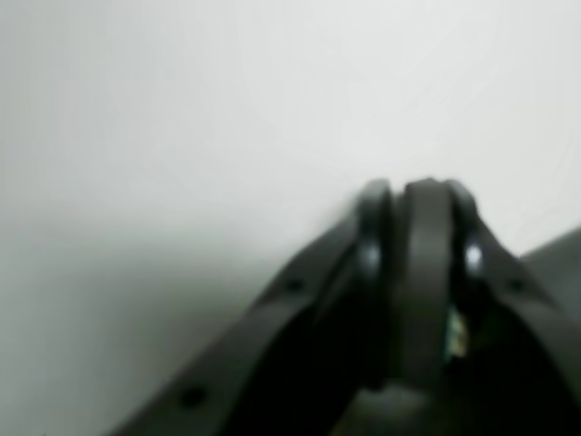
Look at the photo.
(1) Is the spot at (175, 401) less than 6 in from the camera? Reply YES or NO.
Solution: YES.
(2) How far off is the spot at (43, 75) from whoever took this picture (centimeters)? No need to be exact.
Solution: 12 cm.
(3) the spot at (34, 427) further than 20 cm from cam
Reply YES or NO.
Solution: NO.
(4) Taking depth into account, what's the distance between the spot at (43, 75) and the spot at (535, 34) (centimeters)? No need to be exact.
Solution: 11 cm.
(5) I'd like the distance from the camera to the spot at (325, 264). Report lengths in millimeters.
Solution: 94 mm.
